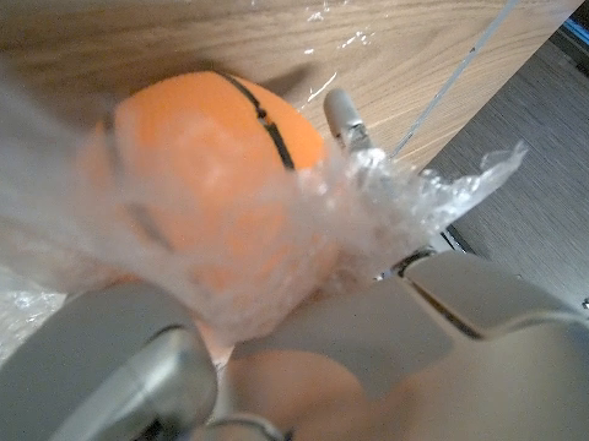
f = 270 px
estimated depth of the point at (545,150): 4.4ft
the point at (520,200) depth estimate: 4.9ft
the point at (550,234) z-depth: 4.7ft
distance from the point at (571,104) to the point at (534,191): 1.3ft
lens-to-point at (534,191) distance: 4.7ft
